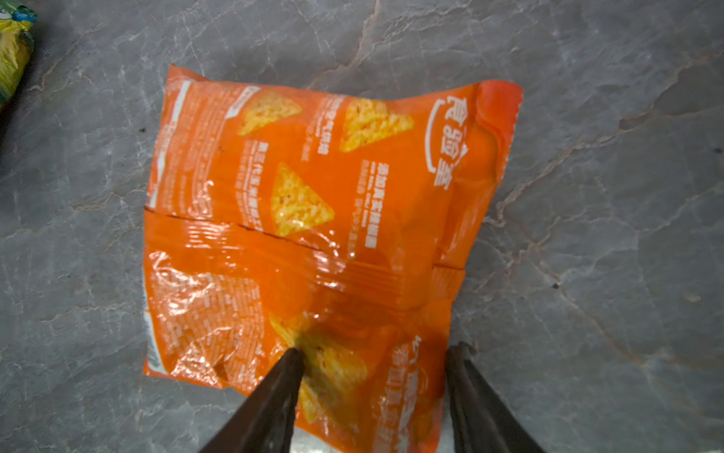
I want to know how far the grey table at (587, 196) is from the camera. Answer in meters.
Answer:
0.097
Work out whether pixel (487, 25) or the orange chip packet at (313, 188) is the more distant one.
Answer:
pixel (487, 25)
How far from the orange chip packet at (313, 188) is the grey table at (587, 196) (meters)?
Answer:
0.101
distance from camera to pixel (459, 384) (meters)?
Answer:
0.071
What distance is pixel (470, 321) from the camera at (meters)?
Answer:
0.101
Between pixel (655, 419) and pixel (470, 321), what's the distance (meters)?
Answer:
0.065
Could you estimate how far pixel (531, 395) is from the camera (meters)?
Answer:
0.095
So how far away from us is pixel (655, 419) in this picture (meters)?
Answer:
0.087
